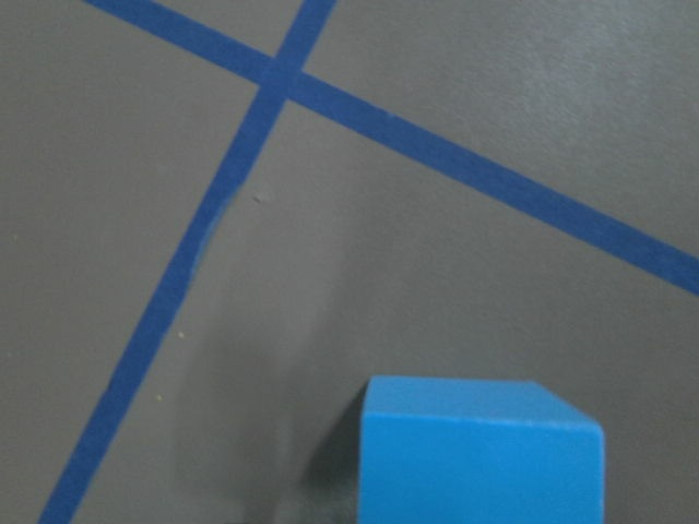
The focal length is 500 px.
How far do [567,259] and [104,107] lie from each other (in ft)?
0.520

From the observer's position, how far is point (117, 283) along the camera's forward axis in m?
0.166

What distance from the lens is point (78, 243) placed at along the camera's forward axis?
6.63 inches

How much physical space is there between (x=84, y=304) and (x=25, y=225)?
1.36 inches

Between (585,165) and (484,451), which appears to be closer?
(484,451)

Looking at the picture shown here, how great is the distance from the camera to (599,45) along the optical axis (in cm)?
15.6

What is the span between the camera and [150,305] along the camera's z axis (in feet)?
0.540

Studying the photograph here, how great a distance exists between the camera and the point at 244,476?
15.9 centimetres

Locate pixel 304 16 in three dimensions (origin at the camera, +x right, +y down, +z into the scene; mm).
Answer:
(-15, -80, 165)

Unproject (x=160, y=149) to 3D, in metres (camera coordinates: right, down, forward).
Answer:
(-0.063, -0.037, 0.167)

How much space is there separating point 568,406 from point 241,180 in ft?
0.376

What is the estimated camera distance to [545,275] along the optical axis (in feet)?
0.505

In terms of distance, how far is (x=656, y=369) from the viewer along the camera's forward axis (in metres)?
0.150

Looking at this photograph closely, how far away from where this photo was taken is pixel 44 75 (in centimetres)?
17.3

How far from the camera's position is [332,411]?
0.157 metres

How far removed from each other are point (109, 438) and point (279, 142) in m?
0.111

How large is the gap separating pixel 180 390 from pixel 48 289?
2.24 inches

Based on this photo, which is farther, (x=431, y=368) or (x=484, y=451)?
(x=431, y=368)

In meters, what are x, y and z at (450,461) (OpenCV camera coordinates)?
(0.021, 0.041, 0.103)

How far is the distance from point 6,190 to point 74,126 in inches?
1.28
